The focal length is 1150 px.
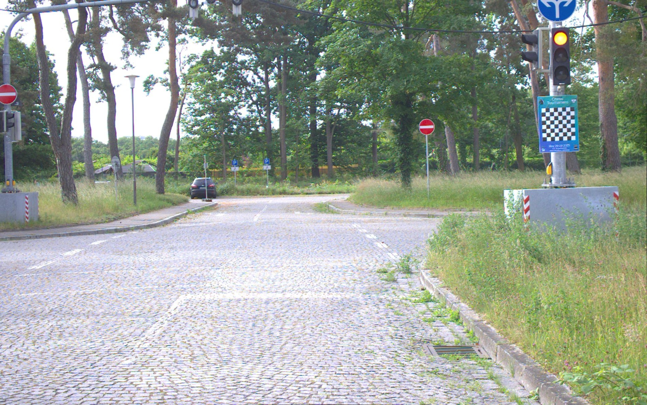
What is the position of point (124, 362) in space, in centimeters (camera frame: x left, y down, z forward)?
(156, 129, 915)

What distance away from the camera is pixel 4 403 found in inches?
300

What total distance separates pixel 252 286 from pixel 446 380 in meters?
6.90

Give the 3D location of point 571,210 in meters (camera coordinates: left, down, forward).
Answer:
(-3.66, 0.18, 16.94)

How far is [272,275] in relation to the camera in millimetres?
16867

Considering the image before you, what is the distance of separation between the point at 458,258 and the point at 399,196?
103 ft

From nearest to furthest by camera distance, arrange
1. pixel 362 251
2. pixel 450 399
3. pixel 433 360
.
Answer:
1. pixel 450 399
2. pixel 433 360
3. pixel 362 251

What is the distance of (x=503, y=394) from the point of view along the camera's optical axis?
8.47 metres

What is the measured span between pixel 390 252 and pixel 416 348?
10.7m

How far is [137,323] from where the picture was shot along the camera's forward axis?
457 inches

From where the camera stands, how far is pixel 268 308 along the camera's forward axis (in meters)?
12.8

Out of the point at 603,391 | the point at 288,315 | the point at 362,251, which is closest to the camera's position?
the point at 603,391

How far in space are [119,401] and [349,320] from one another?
4635 millimetres

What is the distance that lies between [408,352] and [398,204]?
117 ft

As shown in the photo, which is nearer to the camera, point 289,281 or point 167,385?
point 167,385

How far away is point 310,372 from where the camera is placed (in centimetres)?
869

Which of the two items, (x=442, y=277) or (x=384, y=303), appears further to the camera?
(x=442, y=277)

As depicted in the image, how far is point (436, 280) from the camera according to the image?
49.1 feet

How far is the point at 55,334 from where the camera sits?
11.1 metres

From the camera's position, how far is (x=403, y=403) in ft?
25.0

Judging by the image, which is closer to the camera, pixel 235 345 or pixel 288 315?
pixel 235 345

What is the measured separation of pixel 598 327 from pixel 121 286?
833 centimetres

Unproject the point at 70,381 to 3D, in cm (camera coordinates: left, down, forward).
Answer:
(180, 131, 831)
